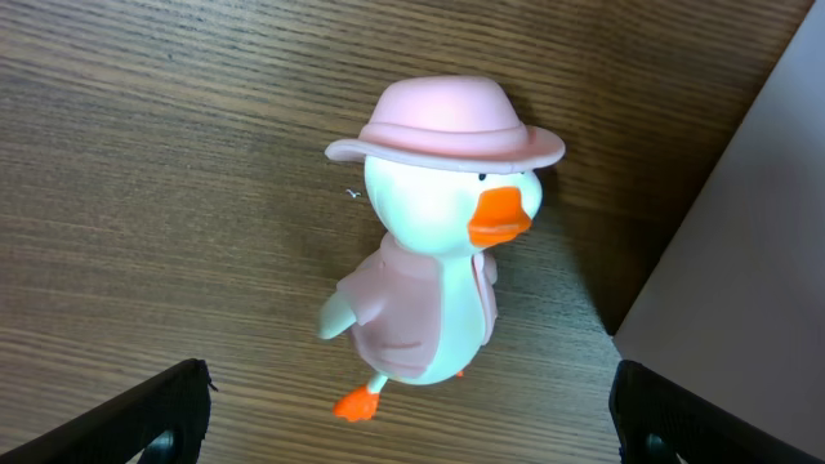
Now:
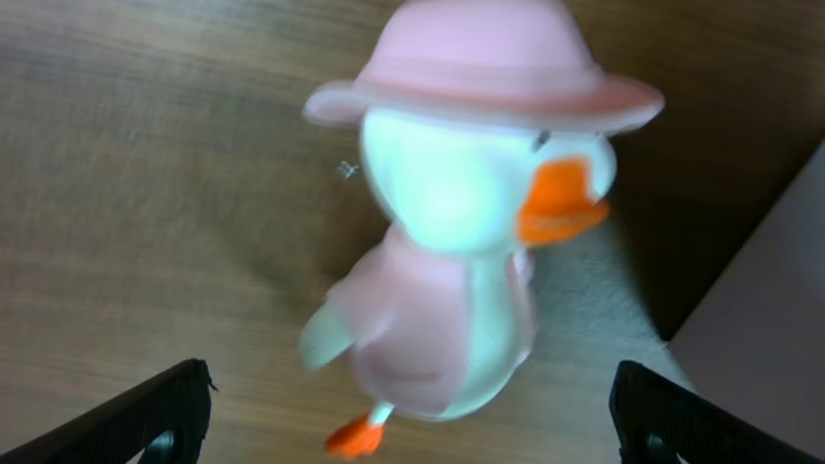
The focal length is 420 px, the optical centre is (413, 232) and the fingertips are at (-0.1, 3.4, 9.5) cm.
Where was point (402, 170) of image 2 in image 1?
[392, 197]
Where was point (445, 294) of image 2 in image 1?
[423, 283]
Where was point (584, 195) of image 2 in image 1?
[515, 212]
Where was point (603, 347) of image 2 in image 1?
[561, 340]
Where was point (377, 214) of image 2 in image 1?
[374, 229]
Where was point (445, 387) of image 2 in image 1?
[423, 354]
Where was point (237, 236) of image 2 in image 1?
[264, 245]
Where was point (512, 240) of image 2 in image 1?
[467, 244]
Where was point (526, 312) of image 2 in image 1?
[486, 300]
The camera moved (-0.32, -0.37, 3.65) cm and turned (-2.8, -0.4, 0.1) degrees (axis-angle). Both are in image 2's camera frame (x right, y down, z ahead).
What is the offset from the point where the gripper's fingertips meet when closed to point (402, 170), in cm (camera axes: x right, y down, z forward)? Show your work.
In image 1: (392, 197)
Lens distortion: small
Corrected for the turn = (392, 197) rotated by (2.8, 0.4, -0.1) degrees = (395, 176)
Disparity in x = 395 - 402 = -7 px, too small to triangulate
Depth ≈ 7.7 cm
Right of the camera = (x - centre x) · depth / focal length = (402 - 413) · 7.7 / 420 = -0.2 cm
Down from the camera = (y - centre y) · depth / focal length = (170 - 232) · 7.7 / 420 = -1.1 cm
From the fingertips = (right, down, depth) - fingertips = (-0.2, -1.1, 7.7) - (-0.1, 3.4, 9.5) = (-0.1, -4.5, -1.8) cm
Would closing now pinch that exact spot? no
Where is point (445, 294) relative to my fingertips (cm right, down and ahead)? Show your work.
In image 1: (423, 283)
Lens distortion: small
Corrected for the turn = (423, 283) rotated by (2.8, 0.4, -0.1) degrees = (426, 262)
Disparity in y = 262 - 294 = -32 px
Pixels from centre = 262 - 232 = 30 px
Depth = (focal length · move down - pixels from centre · move ahead) / disparity = (420 · (-0.37) - 30 · 3.65) / (-32) = (-155.4 - 109.5) / (-32) = -264.9 / (-32) = 8.3 cm
Right of the camera = (x - centre x) · depth / focal length = (445 - 413) · 8.3 / 420 = 0.6 cm
Down from the camera = (y - centre y) · depth / focal length = (294 - 232) · 8.3 / 420 = 1.2 cm
From the fingertips = (right, down, depth) - fingertips = (0.6, 1.2, 8.3) - (-0.1, 3.4, 9.5) = (0.7, -2.2, -1.2) cm
Would closing now pinch that exact spot? no
